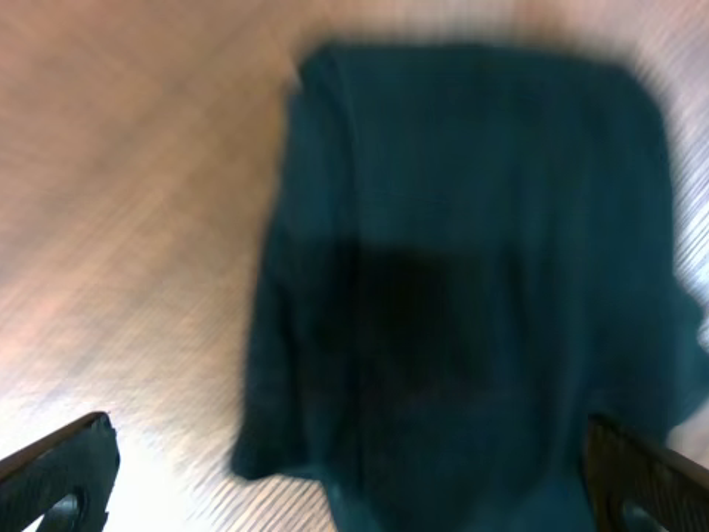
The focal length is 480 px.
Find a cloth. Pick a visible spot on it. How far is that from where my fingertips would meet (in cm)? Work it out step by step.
Where the fingertips would meet: pixel (347, 436), depth ≈ 9.5 cm
Cloth: pixel (477, 315), depth ≈ 17.4 cm
Forward = object depth - fingertip depth = 17.4 - 9.5 = 7.9 cm
Right of the fingertips ≈ 4.7 cm
Down from the fingertips ≈ -1.6 cm
Straight-line distance = √(forward² + right² + down²) = √(7.9² + 4.7² + (-1.6)²) = 9.3 cm
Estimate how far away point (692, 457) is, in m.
0.180
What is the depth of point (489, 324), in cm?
17.4
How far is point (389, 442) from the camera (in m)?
0.168
